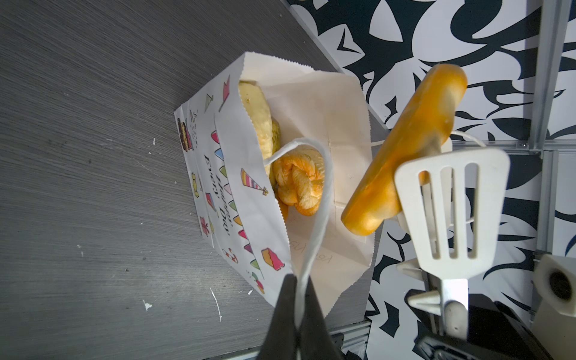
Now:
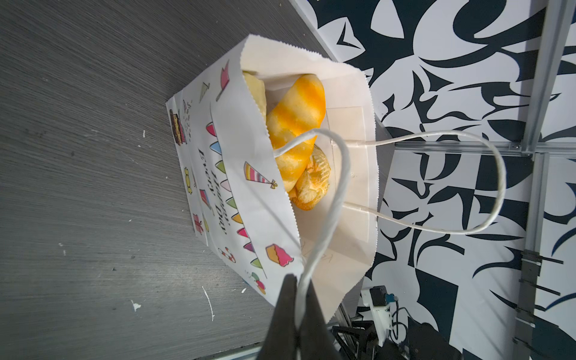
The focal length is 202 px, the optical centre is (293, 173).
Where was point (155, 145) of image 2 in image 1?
[165, 151]
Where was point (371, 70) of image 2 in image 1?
[372, 74]
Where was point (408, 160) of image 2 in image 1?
hidden
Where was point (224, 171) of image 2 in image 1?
[226, 175]
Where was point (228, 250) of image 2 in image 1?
[231, 251]
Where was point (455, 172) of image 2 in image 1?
hidden
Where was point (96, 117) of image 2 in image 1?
[110, 127]
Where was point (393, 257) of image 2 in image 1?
[401, 260]
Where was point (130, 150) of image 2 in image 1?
[141, 157]
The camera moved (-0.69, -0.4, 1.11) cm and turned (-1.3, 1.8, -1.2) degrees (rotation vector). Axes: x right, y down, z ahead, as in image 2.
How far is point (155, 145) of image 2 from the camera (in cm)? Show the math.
Same point in image 1: (165, 151)
Lens distortion: small
Without the rotation = (165, 151) rotated by (1.3, -1.8, 1.2) degrees = (156, 143)
Disparity in y = 143 − 145 = -2 px, too small to triangulate
Depth by eye ≈ 30.3 cm
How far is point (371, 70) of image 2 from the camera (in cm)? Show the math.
Same point in image 1: (372, 74)
Lens distortion: small, but non-square pixels can throw off triangulation
Depth by eye ≈ 60.4 cm
